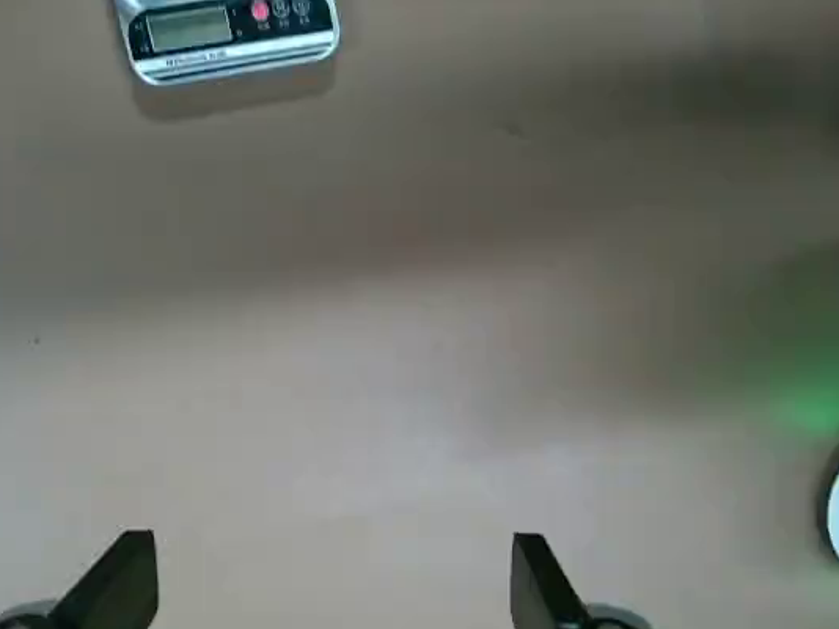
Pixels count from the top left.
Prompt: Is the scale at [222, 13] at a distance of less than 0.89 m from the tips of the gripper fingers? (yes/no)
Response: Yes.

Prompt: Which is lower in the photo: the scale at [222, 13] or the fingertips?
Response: The fingertips.

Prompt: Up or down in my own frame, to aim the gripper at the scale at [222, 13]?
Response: Up.

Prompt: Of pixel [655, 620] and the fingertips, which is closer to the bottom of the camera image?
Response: Pixel [655, 620].

